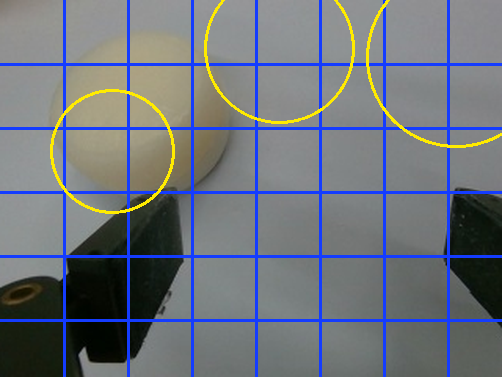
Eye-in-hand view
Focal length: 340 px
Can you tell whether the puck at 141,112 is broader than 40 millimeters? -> Yes.
